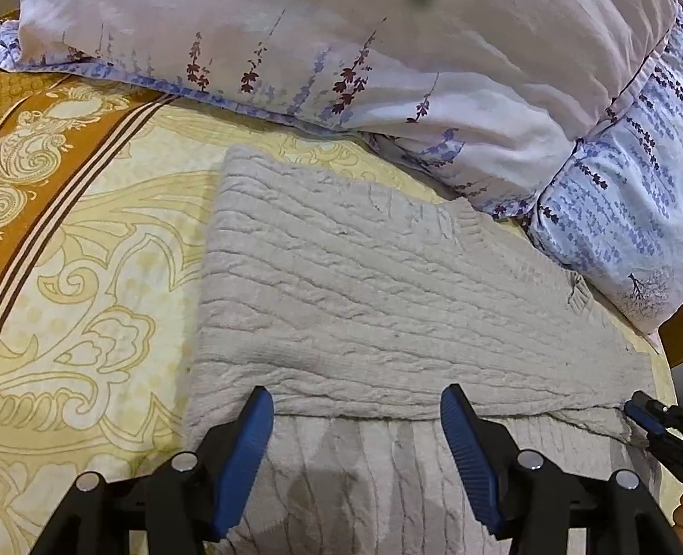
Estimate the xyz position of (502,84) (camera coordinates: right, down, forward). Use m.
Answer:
(0.119, -0.150, 0.218)

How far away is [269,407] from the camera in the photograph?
0.11 meters

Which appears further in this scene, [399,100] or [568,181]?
[568,181]

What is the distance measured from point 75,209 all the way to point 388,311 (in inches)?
6.77

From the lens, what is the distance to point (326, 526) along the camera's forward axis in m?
0.11

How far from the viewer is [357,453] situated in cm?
13.3

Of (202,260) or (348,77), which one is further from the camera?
(348,77)

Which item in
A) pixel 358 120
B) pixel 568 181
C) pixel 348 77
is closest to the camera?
pixel 348 77

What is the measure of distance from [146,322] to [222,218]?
56 millimetres

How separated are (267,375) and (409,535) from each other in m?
0.09

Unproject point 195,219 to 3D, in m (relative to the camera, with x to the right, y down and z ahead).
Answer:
(-0.073, -0.030, 0.165)

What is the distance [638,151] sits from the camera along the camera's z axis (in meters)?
0.25

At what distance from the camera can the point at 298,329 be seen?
14.4 centimetres

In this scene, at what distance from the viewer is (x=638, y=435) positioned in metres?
0.25

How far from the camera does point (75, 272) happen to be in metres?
0.12

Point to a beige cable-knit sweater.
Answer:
(360, 289)

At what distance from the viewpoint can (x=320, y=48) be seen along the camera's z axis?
180 millimetres

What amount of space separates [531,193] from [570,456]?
0.23 m
